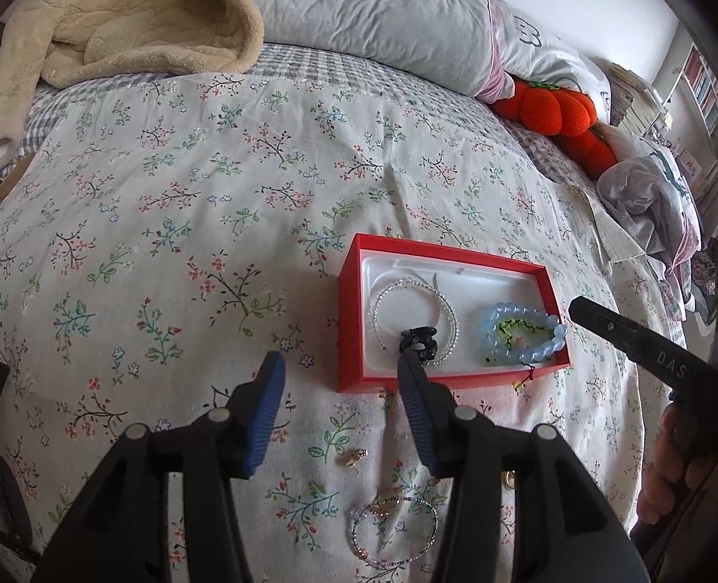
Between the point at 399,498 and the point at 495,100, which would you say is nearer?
the point at 399,498

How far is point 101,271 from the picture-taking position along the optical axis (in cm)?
15.9

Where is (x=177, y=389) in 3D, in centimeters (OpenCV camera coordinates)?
(-11.2, 6.2, 14.7)

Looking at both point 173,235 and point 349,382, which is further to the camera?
point 173,235

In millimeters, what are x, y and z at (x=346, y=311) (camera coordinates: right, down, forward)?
(-8, 13, 187)

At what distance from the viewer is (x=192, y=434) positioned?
0.208 ft

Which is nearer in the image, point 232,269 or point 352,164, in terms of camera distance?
point 232,269

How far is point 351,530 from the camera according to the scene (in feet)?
0.46

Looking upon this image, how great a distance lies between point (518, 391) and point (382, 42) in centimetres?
63.5

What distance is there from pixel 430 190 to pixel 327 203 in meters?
0.14

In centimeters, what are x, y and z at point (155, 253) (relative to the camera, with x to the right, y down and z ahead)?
(-15.9, -3.0, 18.5)

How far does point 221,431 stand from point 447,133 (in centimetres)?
42.4

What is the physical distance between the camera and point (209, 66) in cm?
25.0

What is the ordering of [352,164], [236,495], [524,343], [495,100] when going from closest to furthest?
[236,495]
[524,343]
[352,164]
[495,100]

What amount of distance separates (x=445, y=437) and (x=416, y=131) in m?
0.37

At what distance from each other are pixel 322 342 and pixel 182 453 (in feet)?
0.47

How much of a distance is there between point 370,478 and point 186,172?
1.045 ft

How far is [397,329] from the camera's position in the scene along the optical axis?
0.18 meters

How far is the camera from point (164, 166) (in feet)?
0.77

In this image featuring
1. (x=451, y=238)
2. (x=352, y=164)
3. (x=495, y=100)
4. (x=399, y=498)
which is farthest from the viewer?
(x=495, y=100)

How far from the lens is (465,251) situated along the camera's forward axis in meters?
0.20

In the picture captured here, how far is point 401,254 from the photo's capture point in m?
0.20

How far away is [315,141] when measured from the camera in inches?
12.07
